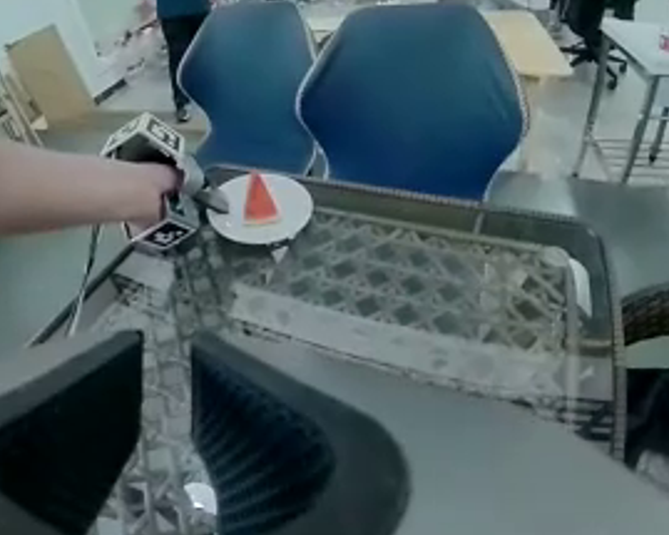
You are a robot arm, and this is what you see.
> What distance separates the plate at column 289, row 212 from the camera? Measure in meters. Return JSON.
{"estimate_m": 0.530}
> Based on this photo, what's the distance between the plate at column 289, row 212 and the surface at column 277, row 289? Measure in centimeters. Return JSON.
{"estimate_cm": 12.2}
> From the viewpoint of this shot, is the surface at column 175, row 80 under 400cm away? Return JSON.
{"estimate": true}
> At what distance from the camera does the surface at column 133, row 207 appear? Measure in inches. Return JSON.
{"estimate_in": 13.5}
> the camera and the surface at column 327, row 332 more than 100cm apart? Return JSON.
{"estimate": false}
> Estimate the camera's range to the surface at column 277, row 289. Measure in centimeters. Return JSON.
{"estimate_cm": 46.4}
